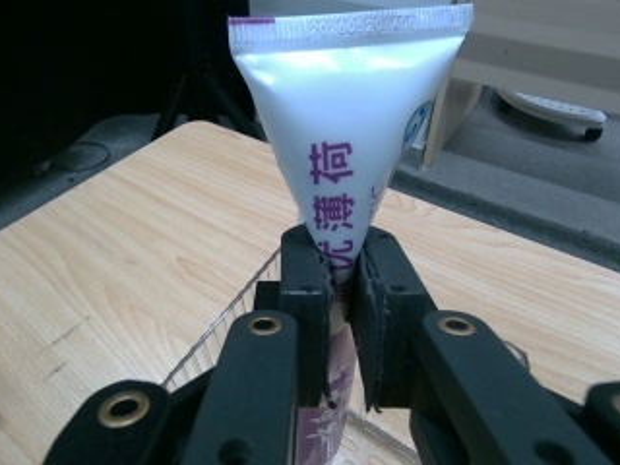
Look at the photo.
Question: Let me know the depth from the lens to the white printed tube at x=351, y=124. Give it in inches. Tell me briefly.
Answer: Maybe 3.0 inches.

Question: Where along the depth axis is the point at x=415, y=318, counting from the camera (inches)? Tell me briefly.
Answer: 3.0 inches or so.

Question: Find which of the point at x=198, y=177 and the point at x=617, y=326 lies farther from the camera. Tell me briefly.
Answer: The point at x=198, y=177 sits farther back.

